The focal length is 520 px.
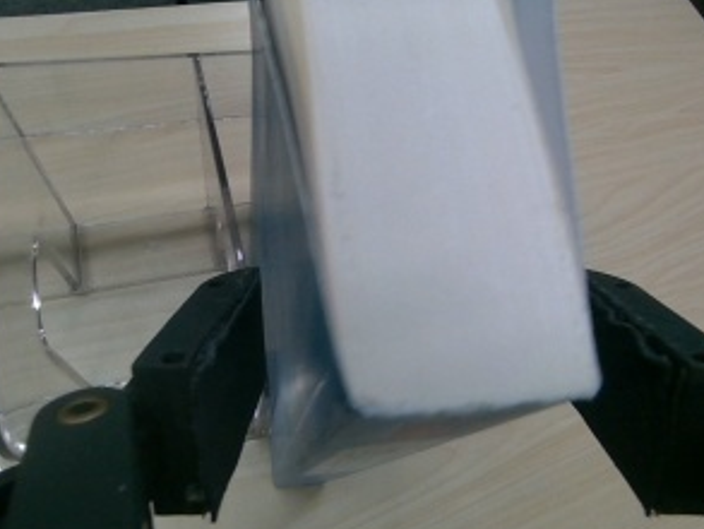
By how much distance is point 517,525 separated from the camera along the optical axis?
28.2 cm

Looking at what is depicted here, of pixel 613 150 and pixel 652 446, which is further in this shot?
pixel 613 150

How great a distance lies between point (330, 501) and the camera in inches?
10.55

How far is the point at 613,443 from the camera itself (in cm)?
8.4

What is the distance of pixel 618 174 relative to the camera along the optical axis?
40.7 centimetres

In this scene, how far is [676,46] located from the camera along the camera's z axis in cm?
49.3

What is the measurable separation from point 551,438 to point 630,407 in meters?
0.25

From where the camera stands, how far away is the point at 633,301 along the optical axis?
86 millimetres

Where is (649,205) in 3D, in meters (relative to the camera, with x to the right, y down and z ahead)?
(0.232, -0.046, 0.400)

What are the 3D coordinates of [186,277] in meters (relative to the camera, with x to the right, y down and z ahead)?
(-0.095, 0.008, 0.301)

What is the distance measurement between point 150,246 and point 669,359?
28.4 centimetres

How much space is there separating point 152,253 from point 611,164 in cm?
34.7

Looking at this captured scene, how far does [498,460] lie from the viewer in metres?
0.29

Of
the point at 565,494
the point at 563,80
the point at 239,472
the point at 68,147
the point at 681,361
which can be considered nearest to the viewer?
the point at 681,361

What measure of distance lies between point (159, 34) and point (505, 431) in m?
0.35

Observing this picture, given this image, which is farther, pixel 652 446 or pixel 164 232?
pixel 164 232

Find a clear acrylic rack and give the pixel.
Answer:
(34, 260)

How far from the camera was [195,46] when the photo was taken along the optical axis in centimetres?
37.5
